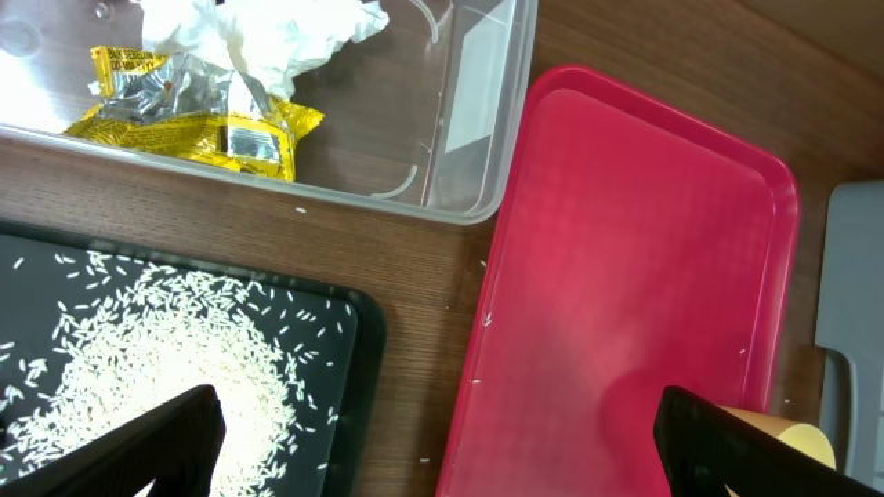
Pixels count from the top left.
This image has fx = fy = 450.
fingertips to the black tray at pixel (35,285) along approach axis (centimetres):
13.2
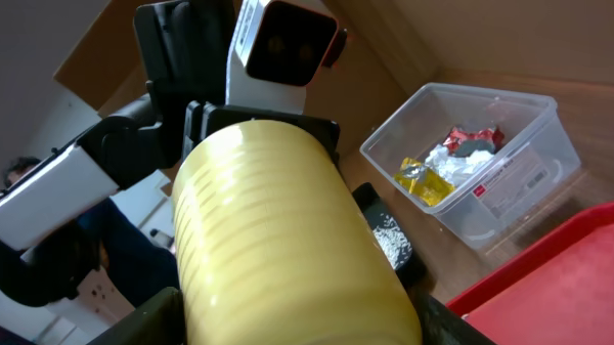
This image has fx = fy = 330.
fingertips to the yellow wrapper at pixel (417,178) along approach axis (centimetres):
38.2
